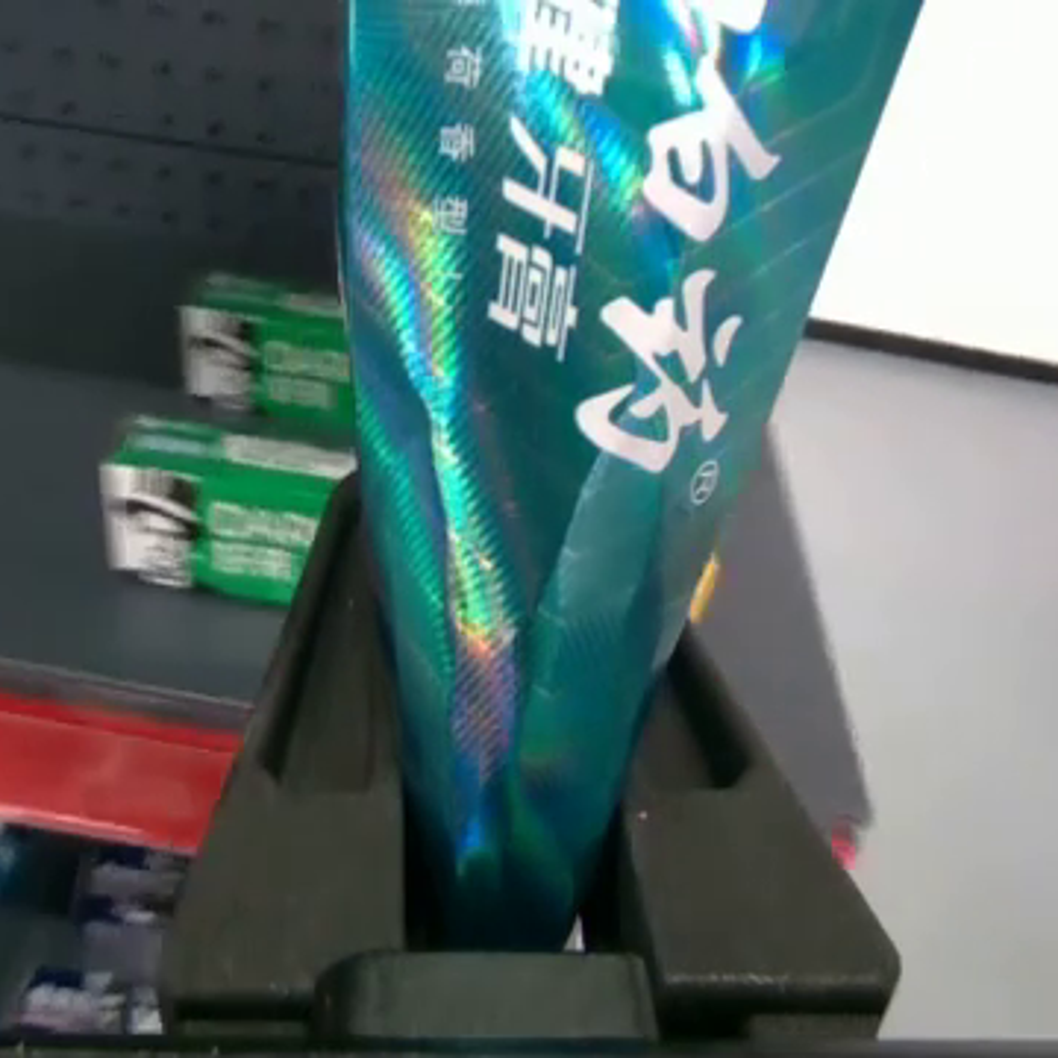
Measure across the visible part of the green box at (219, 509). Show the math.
Actual span ≈ 5.1 cm
Opposite edges: (205, 587), (233, 434)
Span in the image = sqrt((233 - 205)^2 + (587 - 434)^2) = 156 px
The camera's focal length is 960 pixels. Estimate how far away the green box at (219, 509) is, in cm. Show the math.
Distance from the camera = focal length * actual span / span in the image = 960 * 5.1 / 156 = 31.4 cm
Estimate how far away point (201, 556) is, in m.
0.30
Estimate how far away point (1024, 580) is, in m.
1.68
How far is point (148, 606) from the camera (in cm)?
30.9
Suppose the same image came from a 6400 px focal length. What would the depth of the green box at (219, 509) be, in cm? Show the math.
Distance from the camera = focal length * actual span / span in the image = 6400 * 5.1 / 156 = 209.2 cm
